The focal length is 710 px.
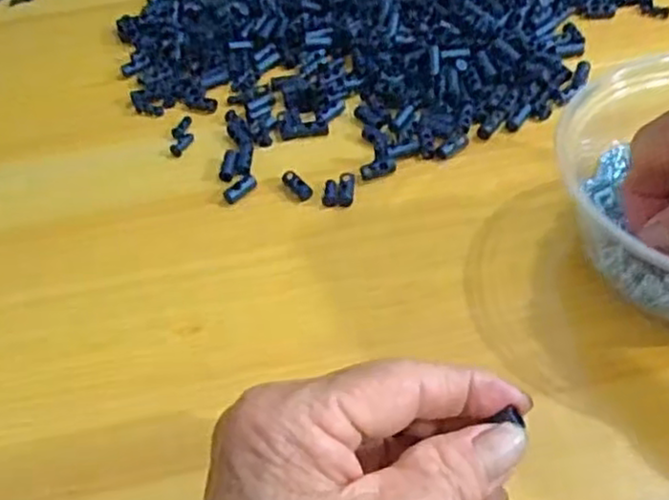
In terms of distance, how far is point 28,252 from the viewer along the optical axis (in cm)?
36.0

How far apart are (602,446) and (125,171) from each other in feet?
0.899

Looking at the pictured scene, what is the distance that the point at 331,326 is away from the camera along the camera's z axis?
1.044 ft

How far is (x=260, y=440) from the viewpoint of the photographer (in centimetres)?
18.5

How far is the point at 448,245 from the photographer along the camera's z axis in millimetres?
339

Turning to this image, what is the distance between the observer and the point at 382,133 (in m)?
0.387

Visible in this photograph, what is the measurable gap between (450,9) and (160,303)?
253mm

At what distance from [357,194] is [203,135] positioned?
0.099 metres

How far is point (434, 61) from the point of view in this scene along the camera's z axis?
0.410m

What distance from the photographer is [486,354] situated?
0.303m

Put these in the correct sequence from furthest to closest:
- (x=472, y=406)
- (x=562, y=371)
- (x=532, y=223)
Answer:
(x=532, y=223), (x=562, y=371), (x=472, y=406)

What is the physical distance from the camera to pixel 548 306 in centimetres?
31.2

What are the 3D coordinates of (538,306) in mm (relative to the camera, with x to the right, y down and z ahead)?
(90, 25, 312)

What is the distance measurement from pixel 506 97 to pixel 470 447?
0.243 m

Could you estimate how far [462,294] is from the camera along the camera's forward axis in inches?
12.63

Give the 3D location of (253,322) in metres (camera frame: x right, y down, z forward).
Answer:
(-0.037, 0.033, 0.322)

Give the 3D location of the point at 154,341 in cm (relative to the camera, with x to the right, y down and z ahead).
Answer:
(-8.1, 4.1, 31.8)

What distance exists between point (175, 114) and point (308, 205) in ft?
0.366

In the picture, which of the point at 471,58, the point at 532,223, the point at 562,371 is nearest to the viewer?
the point at 562,371

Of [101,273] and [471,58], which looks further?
[471,58]

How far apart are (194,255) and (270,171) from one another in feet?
0.206

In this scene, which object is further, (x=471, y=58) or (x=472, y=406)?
(x=471, y=58)

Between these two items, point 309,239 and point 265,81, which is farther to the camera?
point 265,81
